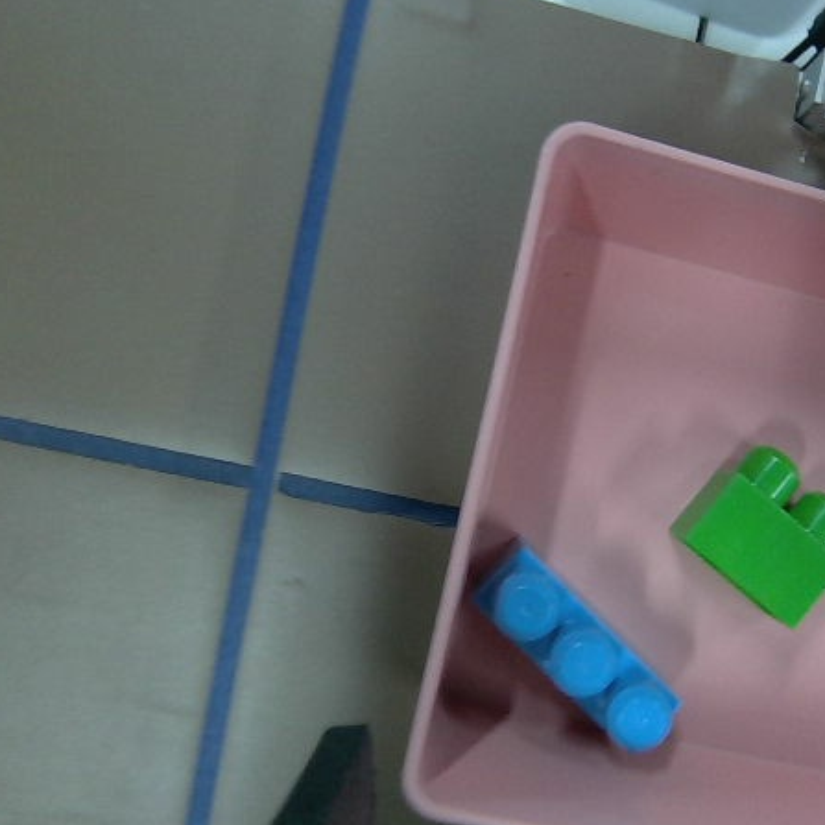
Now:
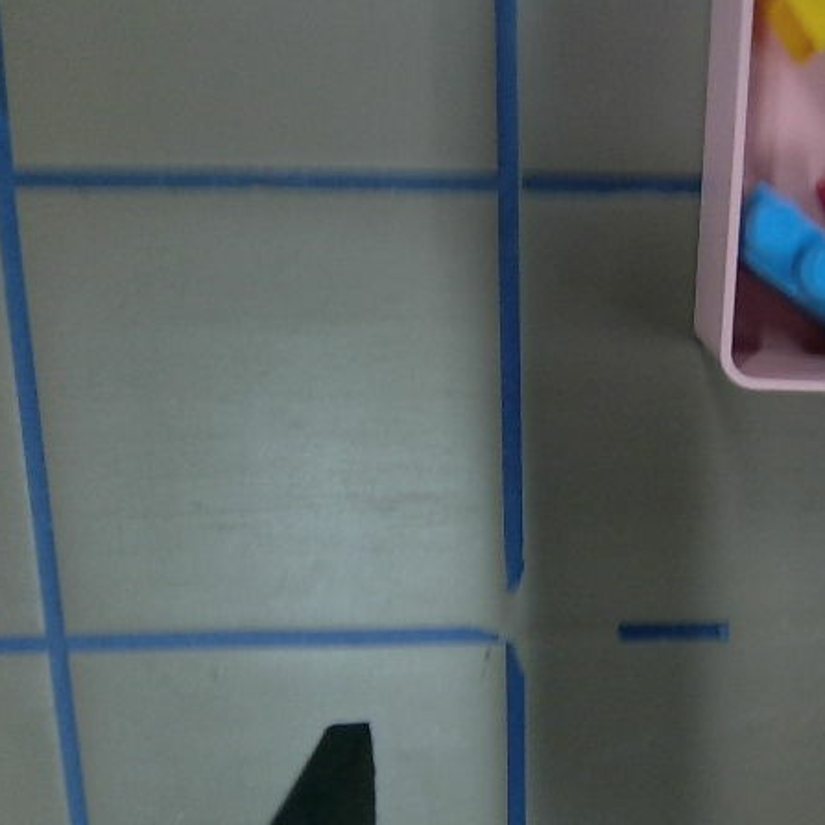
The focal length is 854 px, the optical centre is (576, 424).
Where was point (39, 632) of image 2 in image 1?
out of view
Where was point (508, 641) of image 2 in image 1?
out of view
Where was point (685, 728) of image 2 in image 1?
out of view
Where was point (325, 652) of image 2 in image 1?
out of view
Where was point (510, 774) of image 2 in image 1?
out of view
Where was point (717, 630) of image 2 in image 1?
out of view
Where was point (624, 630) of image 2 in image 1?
out of view
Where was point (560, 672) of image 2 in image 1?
out of view
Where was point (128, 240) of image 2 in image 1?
out of view
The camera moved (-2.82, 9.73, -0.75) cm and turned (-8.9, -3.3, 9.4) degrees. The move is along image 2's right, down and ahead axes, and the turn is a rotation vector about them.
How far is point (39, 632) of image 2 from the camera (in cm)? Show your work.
Same point in image 1: out of view, so can't triangulate
Depth by eye ~ 45.0 cm
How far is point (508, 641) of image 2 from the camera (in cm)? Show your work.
Same point in image 1: out of view, so can't triangulate
Depth by eye ~ 46.6 cm
